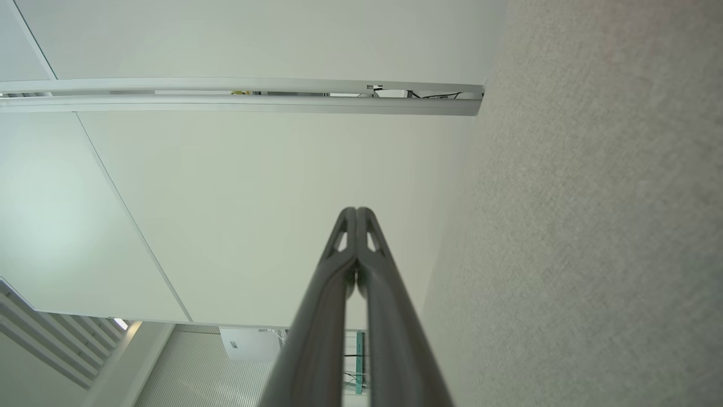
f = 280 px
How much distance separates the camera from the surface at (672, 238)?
4.4 inches
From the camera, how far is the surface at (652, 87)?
4.8 inches
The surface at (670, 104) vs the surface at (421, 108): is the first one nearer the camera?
Yes
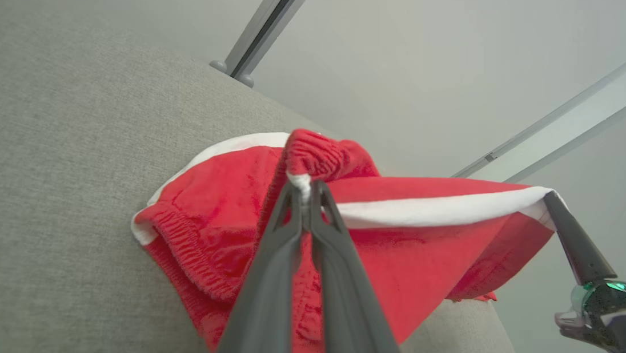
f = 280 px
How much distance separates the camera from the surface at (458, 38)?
28.1 inches
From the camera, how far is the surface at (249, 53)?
25.6 inches
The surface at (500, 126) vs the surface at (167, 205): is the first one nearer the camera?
No
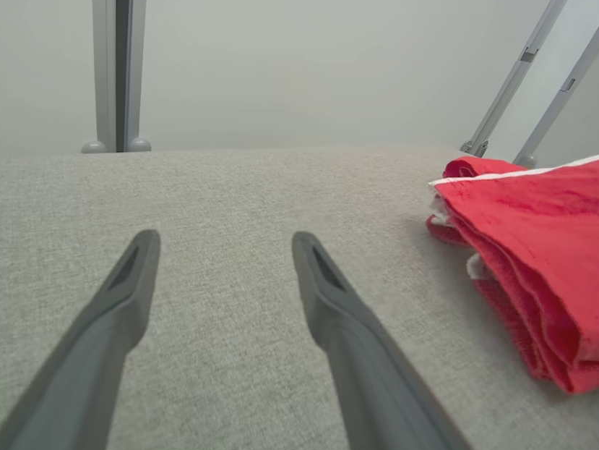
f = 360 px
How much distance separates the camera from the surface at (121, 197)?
8.8 inches
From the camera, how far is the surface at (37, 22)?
15.4 inches
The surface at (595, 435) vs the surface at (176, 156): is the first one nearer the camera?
Yes
